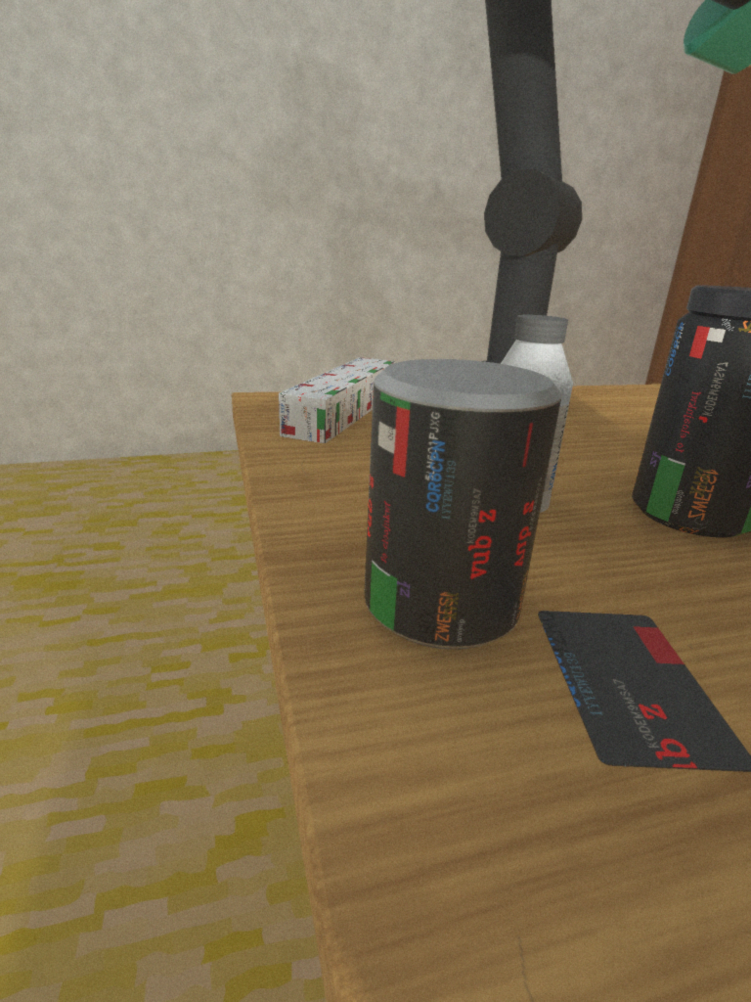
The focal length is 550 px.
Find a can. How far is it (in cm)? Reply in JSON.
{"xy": [455, 496], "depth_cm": 20.1}
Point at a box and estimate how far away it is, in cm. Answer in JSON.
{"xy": [329, 401], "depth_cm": 46.1}
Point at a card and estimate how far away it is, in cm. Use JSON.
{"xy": [639, 695], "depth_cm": 21.4}
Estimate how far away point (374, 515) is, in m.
0.229
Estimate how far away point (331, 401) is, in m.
0.465
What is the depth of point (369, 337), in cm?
289.7
